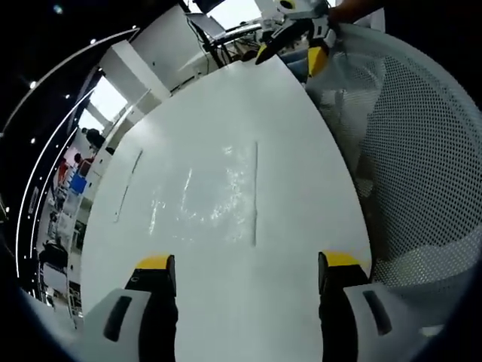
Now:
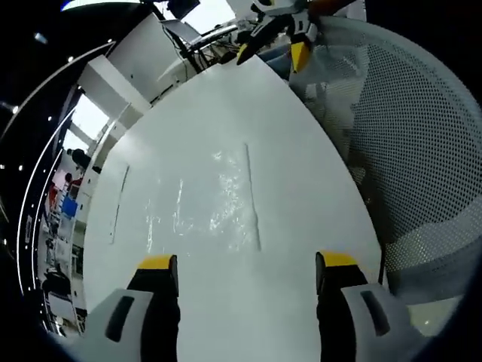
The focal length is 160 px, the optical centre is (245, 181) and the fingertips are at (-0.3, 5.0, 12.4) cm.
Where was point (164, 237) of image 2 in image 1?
[167, 223]
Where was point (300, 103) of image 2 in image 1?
[313, 108]
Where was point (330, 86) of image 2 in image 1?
[348, 95]
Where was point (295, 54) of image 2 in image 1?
[311, 58]
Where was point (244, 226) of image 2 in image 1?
[243, 221]
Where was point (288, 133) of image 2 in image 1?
[299, 136]
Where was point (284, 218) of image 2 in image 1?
[283, 217]
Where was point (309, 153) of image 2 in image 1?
[316, 157]
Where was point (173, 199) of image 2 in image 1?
[180, 187]
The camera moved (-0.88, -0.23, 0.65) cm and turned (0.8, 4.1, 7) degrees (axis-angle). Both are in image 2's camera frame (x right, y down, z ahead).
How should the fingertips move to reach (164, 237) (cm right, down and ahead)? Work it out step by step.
In image 1: (167, 223)
Lens distortion: too large to triangulate
Depth ~ 25.2 cm
Right of the camera ~ -14.7 cm
Down from the camera ~ 10.2 cm
From the fingertips = (right, down, depth) - fingertips = (-14.7, 10.2, 25.2) - (-0.3, 5.0, 12.4) = (-14.4, 5.2, 12.8) cm
Between the fingers? no
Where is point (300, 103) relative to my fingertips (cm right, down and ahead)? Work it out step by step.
In image 1: (313, 108)
Lens distortion: too large to triangulate
Depth ~ 25.8 cm
Right of the camera ~ 10.2 cm
Down from the camera ~ -14.5 cm
From the fingertips = (right, down, depth) - fingertips = (10.2, -14.5, 25.8) - (-0.3, 5.0, 12.4) = (10.5, -19.5, 13.4) cm
Between the fingers? no
